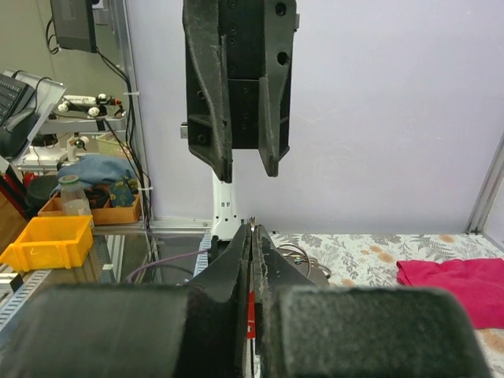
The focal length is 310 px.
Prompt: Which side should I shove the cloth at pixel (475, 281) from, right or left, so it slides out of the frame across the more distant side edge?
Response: right

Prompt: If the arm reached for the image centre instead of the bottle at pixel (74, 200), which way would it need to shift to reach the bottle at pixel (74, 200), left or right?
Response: left

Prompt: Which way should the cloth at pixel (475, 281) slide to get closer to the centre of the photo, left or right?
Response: left

